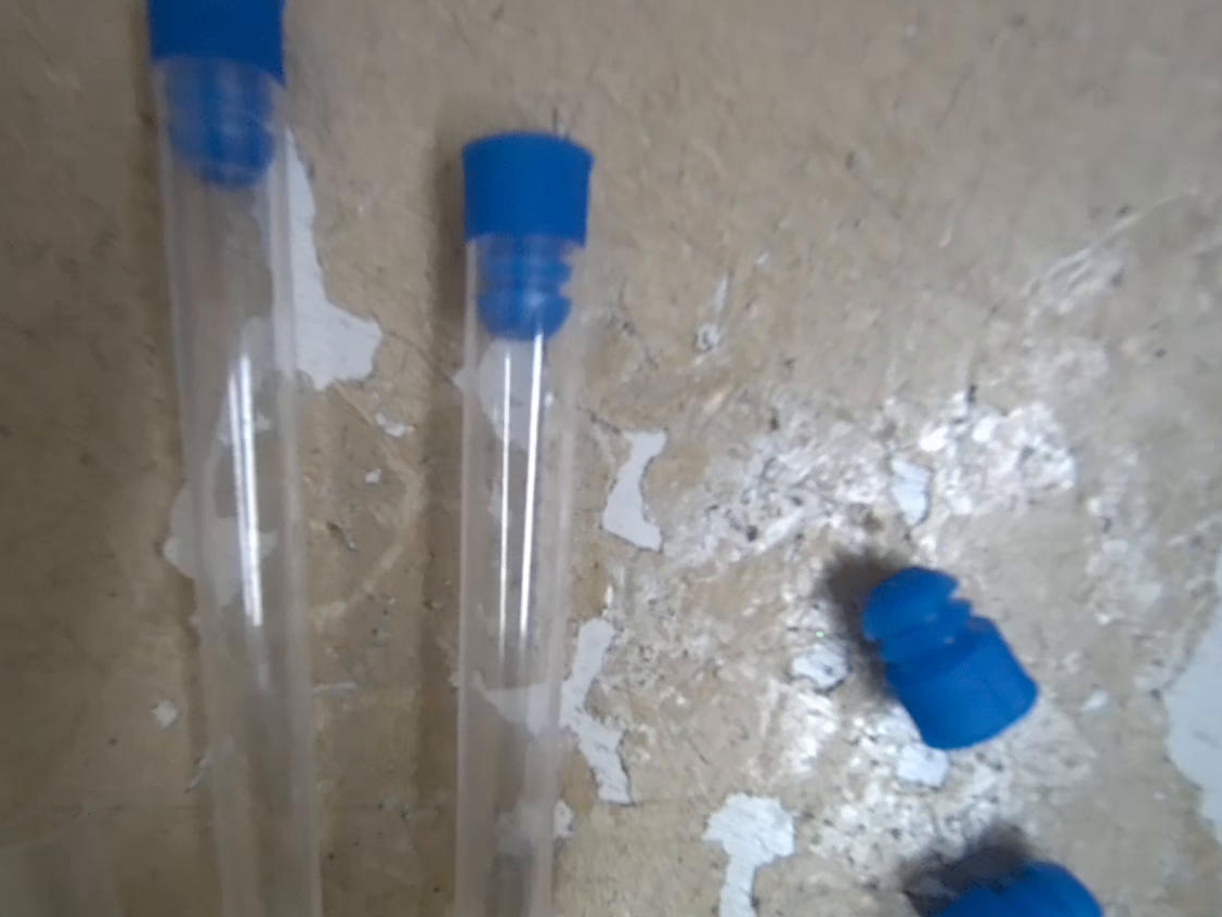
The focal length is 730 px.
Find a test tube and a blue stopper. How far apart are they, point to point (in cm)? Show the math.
Test tube: pixel (528, 173), depth ≈ 8.7 cm
Blue stopper: pixel (961, 684), depth ≈ 9.4 cm
Gap in the image plane ≈ 8.1 cm
Depth gap = 9.4 - 8.7 = 0.7 cm
Total distance = √(gap in the image plane² + depth gap²) = √(8.1² + 0.7²) = 8.1 cm
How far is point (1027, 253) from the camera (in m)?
0.099
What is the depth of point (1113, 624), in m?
0.108
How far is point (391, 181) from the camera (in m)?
0.100
